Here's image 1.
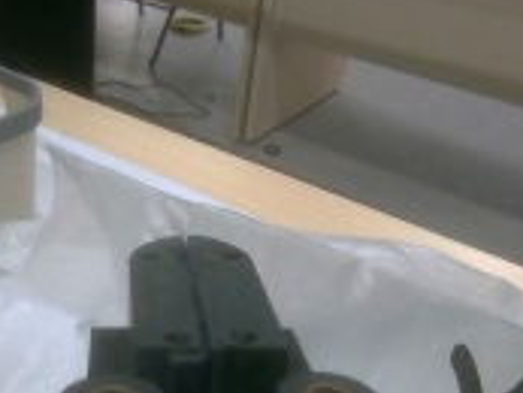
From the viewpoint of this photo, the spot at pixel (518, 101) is one hundred sixty centimetres away.
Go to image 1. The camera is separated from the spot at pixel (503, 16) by one hundred fifty-three centimetres.
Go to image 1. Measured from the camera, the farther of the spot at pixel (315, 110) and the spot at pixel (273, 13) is the spot at pixel (315, 110).
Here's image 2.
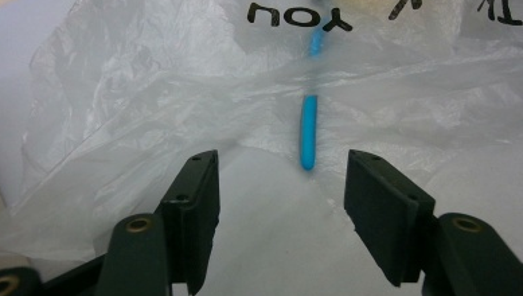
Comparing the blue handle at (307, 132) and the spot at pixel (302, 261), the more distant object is the blue handle at (307, 132).
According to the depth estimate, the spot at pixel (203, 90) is twenty centimetres from the camera.
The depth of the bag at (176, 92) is twenty-one centimetres.
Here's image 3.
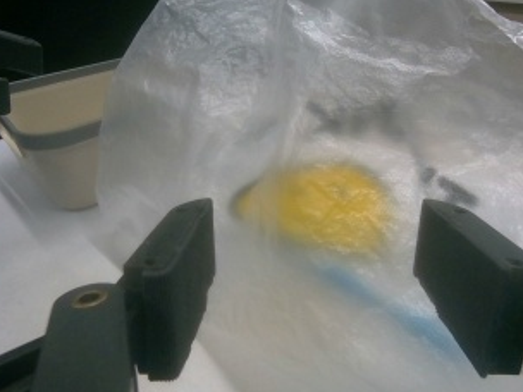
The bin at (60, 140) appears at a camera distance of thirty-four centimetres.
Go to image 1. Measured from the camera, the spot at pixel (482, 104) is two hundred forty-five centimetres away.
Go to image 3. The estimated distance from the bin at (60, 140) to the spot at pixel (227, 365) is twenty-four centimetres.
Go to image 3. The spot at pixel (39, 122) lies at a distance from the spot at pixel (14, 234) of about nineteen centimetres.
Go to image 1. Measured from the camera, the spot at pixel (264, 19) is one hundred seventy-eight centimetres away.
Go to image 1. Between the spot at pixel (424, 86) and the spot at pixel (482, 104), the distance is twenty centimetres.
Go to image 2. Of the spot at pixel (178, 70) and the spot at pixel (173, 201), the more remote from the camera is the spot at pixel (178, 70).
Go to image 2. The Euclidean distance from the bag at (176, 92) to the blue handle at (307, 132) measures ten centimetres.
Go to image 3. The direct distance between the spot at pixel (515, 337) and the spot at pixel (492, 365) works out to one centimetre.
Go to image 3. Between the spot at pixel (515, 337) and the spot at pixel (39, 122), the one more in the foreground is the spot at pixel (515, 337).
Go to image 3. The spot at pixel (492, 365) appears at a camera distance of eight centimetres.
